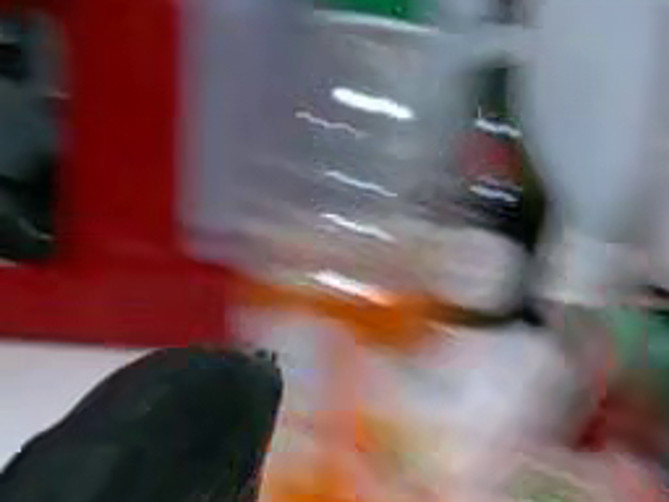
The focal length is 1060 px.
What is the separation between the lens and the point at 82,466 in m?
0.073

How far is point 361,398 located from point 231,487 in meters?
0.191

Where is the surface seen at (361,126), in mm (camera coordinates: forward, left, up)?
(282, -8, 32)

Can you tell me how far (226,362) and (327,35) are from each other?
0.637 ft

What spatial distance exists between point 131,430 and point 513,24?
0.664 metres

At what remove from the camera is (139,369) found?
8.9cm

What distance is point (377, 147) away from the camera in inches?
11.16

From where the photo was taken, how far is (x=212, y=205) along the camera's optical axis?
0.603 m

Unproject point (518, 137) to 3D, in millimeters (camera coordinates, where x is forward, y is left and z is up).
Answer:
(701, -123, 76)

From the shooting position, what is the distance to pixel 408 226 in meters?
0.286

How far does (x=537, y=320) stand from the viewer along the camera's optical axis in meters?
0.706

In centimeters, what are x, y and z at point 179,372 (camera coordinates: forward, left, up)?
(8.9, 1.2, -1.0)

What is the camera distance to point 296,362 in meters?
0.280

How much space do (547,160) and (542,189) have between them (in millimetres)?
99

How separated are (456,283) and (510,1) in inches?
7.58

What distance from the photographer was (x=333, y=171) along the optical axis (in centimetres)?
28.1

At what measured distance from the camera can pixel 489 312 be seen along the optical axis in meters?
0.687
